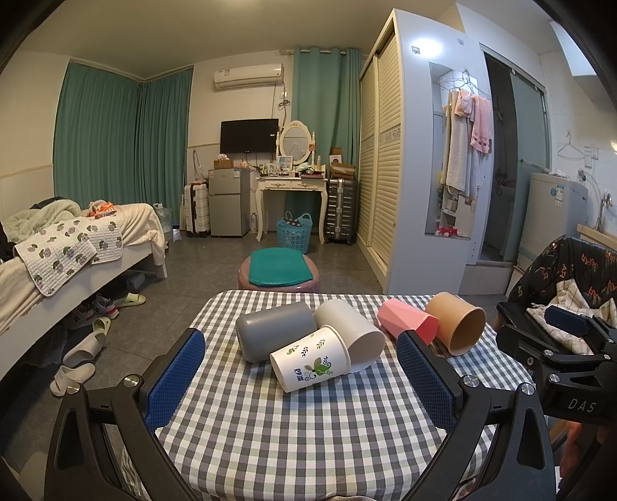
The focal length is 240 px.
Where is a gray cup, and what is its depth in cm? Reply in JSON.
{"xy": [274, 330], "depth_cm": 29.6}
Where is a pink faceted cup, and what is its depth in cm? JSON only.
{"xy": [407, 322], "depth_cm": 31.4}
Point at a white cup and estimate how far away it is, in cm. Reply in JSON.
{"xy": [353, 333], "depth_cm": 27.8}
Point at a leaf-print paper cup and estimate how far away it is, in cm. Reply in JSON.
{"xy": [311, 364], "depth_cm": 25.0}
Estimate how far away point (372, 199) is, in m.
2.001
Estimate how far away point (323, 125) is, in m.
2.438
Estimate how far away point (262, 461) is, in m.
0.169
